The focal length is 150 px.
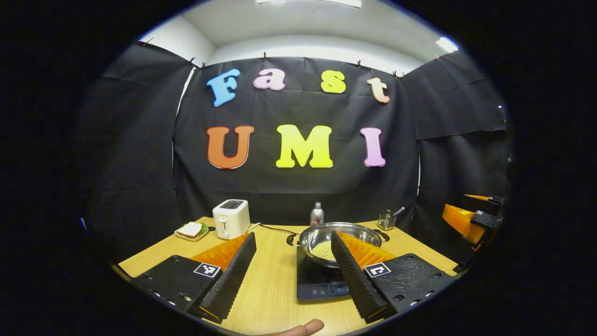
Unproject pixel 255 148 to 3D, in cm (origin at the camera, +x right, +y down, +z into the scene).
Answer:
(-25.1, -15.8, 87.5)

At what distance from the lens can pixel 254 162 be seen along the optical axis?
0.876 metres

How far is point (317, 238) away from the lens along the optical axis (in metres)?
0.464

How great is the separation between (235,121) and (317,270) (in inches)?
38.41

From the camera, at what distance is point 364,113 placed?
0.888 m

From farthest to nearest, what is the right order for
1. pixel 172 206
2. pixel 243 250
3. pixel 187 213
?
pixel 187 213 > pixel 172 206 > pixel 243 250

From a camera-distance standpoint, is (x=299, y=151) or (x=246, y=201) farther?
(x=299, y=151)

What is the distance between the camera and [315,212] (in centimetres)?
62.9

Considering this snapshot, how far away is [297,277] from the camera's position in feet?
1.036

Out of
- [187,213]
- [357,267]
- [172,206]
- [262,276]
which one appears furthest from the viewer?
[187,213]

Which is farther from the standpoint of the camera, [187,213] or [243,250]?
[187,213]

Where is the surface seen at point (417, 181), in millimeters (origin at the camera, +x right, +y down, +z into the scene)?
(894, 90, 836)

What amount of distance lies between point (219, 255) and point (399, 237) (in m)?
0.725

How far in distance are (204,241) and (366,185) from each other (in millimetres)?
956

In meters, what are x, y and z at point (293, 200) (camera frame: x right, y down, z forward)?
(-0.023, 0.203, 0.892)

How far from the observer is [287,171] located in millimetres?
893

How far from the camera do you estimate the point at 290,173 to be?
0.895 metres

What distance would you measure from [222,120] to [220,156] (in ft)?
0.897

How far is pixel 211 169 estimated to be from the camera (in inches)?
32.78

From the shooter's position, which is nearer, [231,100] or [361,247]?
[361,247]

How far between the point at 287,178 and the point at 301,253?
0.526 meters

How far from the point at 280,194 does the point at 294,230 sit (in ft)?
0.904

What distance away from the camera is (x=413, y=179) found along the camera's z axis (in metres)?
0.840
